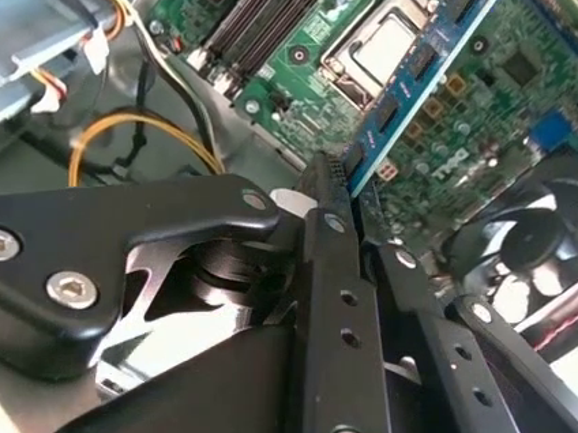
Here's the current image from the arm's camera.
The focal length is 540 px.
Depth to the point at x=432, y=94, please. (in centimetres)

32.6cm

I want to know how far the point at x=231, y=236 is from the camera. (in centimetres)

10.9cm

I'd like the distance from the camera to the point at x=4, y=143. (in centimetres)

32.8cm

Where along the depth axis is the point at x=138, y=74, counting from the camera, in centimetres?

34.2cm

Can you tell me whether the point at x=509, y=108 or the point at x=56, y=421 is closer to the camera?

the point at x=56, y=421

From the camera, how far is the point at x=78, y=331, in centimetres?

7.0cm

